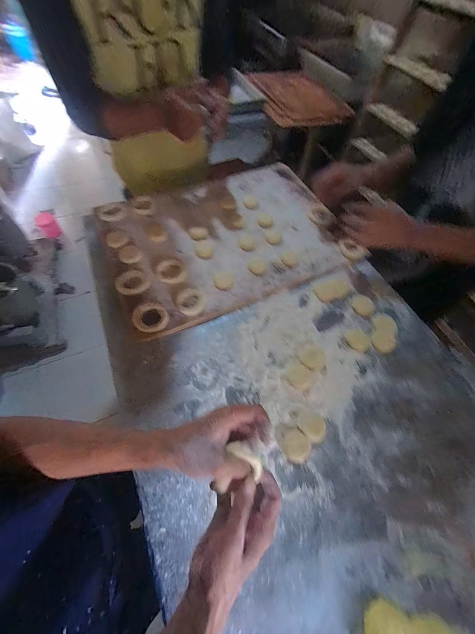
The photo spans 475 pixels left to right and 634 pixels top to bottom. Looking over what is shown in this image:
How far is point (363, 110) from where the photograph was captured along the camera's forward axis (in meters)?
1.72

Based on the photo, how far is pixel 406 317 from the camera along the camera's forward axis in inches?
22.00

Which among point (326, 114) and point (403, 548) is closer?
point (403, 548)

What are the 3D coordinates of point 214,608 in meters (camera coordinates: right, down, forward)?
(-0.022, 0.269, 0.233)

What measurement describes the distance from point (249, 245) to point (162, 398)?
0.41 metres

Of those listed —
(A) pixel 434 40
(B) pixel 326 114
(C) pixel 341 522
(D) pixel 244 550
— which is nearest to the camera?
(D) pixel 244 550

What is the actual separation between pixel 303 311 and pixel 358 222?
229mm

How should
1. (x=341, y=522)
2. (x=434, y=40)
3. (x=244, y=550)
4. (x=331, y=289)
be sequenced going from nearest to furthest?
(x=244, y=550) → (x=341, y=522) → (x=331, y=289) → (x=434, y=40)

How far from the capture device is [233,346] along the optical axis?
499mm

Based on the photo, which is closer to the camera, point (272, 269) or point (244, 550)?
point (244, 550)

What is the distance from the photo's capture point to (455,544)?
1.206 ft

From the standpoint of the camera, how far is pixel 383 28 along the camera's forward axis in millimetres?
1678

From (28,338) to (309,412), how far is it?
1510mm

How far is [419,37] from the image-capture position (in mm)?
1326

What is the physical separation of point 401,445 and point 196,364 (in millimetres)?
376

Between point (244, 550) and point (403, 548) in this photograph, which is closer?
point (244, 550)

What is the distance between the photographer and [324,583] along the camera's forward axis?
33.0 centimetres

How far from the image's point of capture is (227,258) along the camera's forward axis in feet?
2.00

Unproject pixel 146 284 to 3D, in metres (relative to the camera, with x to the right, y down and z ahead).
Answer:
(-0.200, -0.071, 0.551)

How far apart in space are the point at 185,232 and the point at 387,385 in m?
0.57

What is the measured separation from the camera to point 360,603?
0.32 meters

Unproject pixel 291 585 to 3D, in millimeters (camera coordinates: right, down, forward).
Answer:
(70, 347, 326)

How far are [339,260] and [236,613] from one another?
0.65 m
